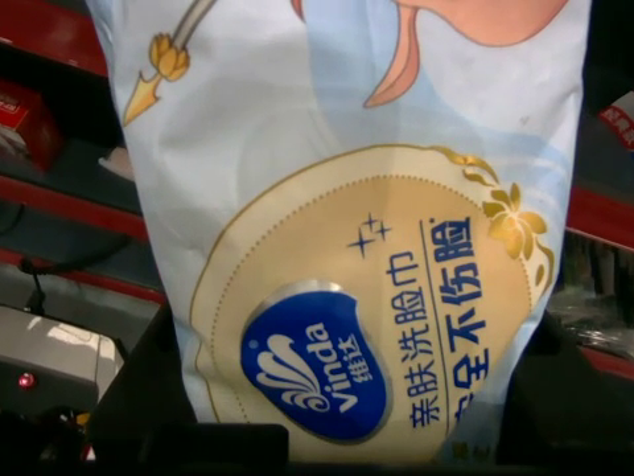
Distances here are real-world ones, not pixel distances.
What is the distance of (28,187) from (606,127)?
759 millimetres

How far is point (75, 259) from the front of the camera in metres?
0.997

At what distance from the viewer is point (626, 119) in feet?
1.225

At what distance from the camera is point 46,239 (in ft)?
3.250

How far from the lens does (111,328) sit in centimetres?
105.3

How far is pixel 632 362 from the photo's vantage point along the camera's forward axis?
0.820m

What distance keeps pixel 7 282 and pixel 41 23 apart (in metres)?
0.956

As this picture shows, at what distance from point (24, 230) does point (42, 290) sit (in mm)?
158

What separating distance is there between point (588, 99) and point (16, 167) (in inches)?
29.90

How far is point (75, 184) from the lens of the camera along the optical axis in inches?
26.47

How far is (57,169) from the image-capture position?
2.202ft

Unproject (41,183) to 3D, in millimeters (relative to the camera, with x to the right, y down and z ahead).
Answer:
(-433, -86, 662)

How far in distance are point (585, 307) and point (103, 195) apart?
2.765 ft

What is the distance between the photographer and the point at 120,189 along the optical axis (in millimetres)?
683

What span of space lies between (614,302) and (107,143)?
3.020ft

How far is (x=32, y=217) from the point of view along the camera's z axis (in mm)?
989

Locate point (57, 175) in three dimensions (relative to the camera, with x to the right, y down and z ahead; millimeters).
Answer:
(-412, -100, 669)

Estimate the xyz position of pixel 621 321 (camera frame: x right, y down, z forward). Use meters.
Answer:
(0.544, 0.150, 0.782)
